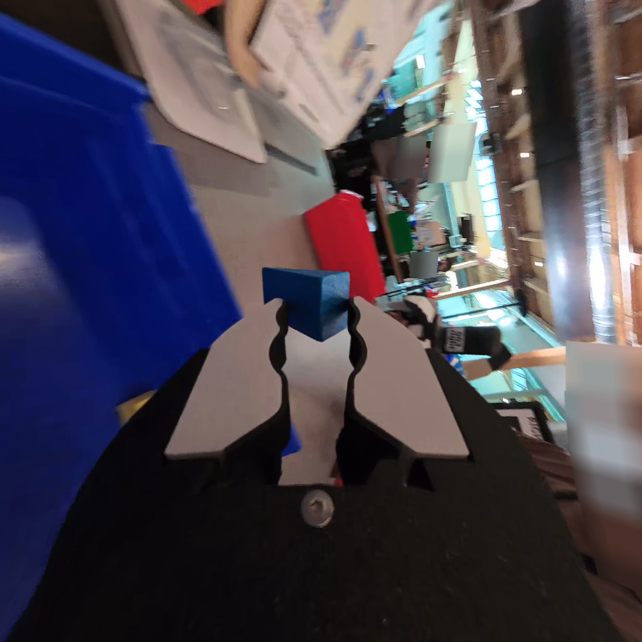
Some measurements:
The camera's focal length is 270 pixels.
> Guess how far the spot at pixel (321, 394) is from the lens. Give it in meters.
The camera is 0.514 m from the spot at pixel (321, 394).
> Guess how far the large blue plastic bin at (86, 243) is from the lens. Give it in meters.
The camera is 0.203 m from the large blue plastic bin at (86, 243).
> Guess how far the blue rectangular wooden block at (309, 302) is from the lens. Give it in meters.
The camera is 0.126 m from the blue rectangular wooden block at (309, 302).
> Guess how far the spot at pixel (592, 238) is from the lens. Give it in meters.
The camera is 3.092 m from the spot at pixel (592, 238).
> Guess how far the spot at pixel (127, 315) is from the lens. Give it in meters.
The camera is 0.219 m from the spot at pixel (127, 315).
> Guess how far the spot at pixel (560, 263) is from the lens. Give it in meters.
The camera is 3.769 m from the spot at pixel (560, 263).
